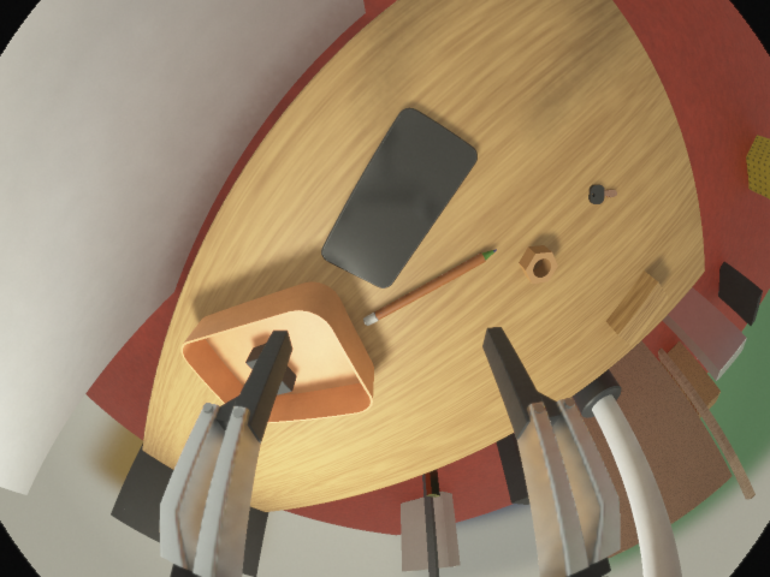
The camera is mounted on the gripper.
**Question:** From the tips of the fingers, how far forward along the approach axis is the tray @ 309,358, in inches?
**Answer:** Still 4.8 inches.

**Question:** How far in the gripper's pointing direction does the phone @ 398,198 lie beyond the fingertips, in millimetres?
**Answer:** 114 millimetres forward.

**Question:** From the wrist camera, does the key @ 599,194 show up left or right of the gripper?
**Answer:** Confirmed: right.

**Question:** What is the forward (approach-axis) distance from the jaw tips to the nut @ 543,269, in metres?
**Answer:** I'd say 0.114 metres.

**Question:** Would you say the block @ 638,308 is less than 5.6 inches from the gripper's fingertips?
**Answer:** No

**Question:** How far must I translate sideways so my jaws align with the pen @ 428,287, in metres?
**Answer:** Looks like 0.040 metres right.

